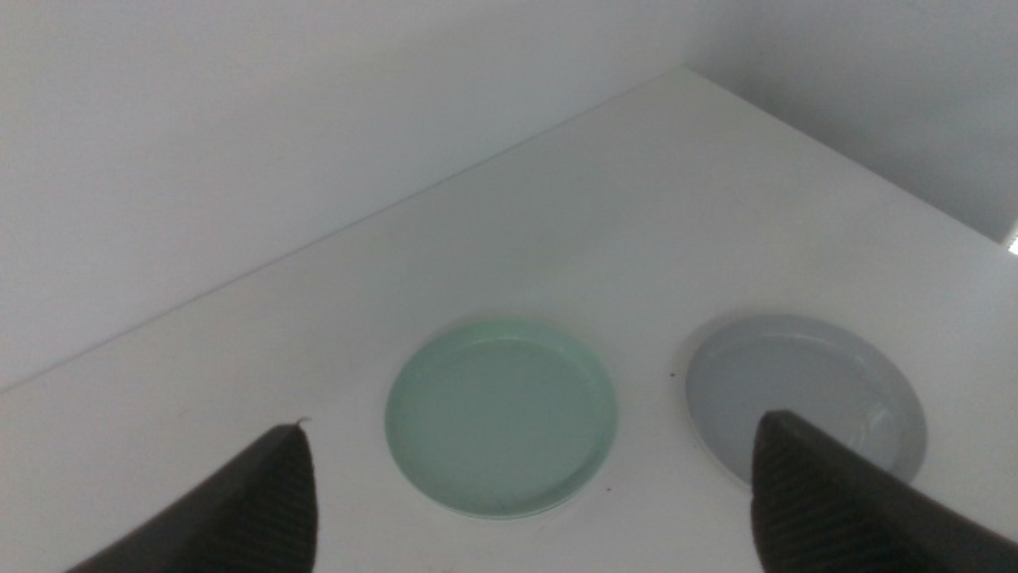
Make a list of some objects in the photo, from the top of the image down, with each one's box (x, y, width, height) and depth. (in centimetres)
- gray plate: [686, 315, 240, 167]; 60.5 cm
- green plate: [385, 320, 232, 199]; 58.6 cm

